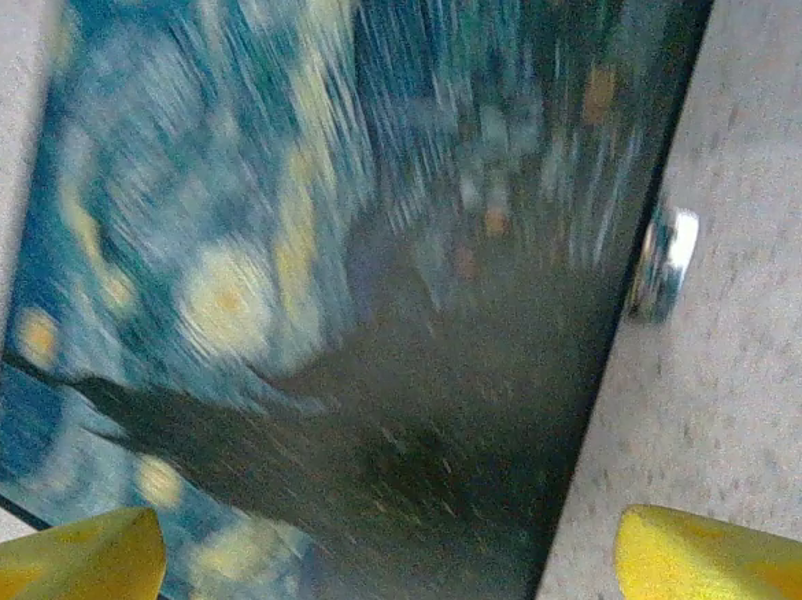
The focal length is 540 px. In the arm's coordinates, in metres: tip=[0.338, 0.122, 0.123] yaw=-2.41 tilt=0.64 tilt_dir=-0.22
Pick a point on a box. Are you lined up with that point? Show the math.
Box: at (324, 274)
Where the gripper would land, going straight down: (430, 500)
Offset right in the picture ≈ -0.025 m
Offset up in the picture ≈ 0.050 m
Picture right, in the arm's axes = (cos(yaw), sin(yaw)) = (cos(-2.41), sin(-2.41)) = (-0.744, -0.668)
Picture up, in the arm's axes = (-sin(yaw), cos(yaw)) = (0.668, -0.744)
Move = offset right × picture right + offset up × picture up = -0.025 × (-0.744, -0.668) + 0.050 × (0.668, -0.744) = (0.052, -0.021) m
Goal = tip + move = (0.338, 0.122) + (0.052, -0.021) = (0.390, 0.101) m
Distance to move = √(0.052² + (-0.021)²) = 0.056 m
Lined up (within 0.02 m)? 0.056 ≥ 0.02, so no
